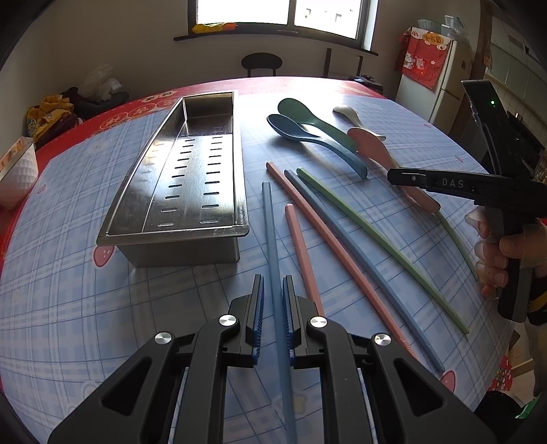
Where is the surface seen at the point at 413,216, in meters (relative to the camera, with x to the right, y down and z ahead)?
(0.147, -0.011, 0.182)

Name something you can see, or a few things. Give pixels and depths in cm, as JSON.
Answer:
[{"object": "blue chopstick", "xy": [269, 239], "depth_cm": 15.5}, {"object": "steel tray", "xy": [190, 171], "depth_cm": 20.3}]

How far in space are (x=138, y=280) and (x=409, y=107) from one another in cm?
211.1

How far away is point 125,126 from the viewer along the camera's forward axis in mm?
298

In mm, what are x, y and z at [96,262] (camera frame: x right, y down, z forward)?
(-146, 30, 129)

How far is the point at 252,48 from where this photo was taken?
0.945 m

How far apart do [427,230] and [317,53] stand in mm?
1558

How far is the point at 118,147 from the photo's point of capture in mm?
247

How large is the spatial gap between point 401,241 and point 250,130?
9.11 inches

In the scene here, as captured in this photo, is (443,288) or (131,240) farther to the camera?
(443,288)

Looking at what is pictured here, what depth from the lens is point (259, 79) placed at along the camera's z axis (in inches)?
19.88

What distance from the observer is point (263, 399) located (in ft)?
0.284

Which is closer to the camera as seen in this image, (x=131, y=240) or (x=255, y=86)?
(x=131, y=240)

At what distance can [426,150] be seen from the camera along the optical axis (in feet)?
0.984

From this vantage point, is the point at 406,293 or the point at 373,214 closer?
the point at 406,293

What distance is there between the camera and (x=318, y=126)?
274 mm

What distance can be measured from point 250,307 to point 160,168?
7.29 inches

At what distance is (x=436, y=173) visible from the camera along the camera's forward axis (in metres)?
0.130
